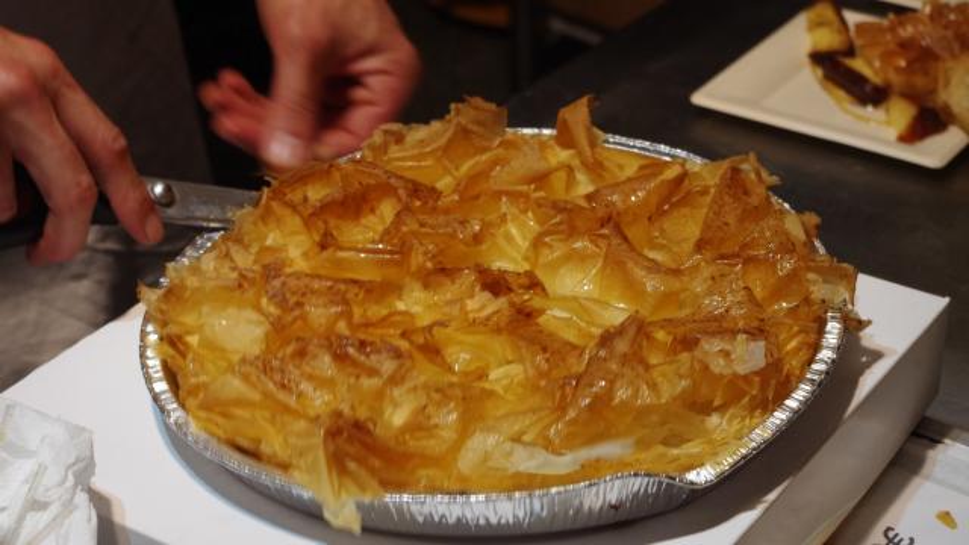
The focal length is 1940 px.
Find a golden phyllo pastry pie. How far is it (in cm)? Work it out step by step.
Location: (494, 311)
Endpoints: (161, 335), (851, 280)
Size in pixels = sqrt((851 - 161)^2 + (335 - 280)^2) = 692 px
Real size ≈ 28.2 cm
Distance = focal length * real size / size in pixels = 1940 * 28.2 / 692 = 79.1 cm
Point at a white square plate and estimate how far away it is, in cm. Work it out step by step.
Location: (806, 102)
Endpoints: (727, 68), (951, 156)
Size in pixels = sqrt((951 - 727)^2 + (156 - 68)^2) = 241 px
Real size ≈ 14.5 cm
Distance = focal length * real size / size in pixels = 1940 * 14.5 / 241 = 116.7 cm
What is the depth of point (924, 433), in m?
0.894
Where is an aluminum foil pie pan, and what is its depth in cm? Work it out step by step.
Location: (503, 504)
Endpoints: (188, 444), (788, 426)
Size in pixels = sqrt((788 - 188)^2 + (444 - 426)^2) = 600 px
Real size ≈ 22.8 cm
Distance = focal length * real size / size in pixels = 1940 * 22.8 / 600 = 73.7 cm
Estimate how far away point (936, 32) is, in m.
1.153
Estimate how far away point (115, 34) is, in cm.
118.5
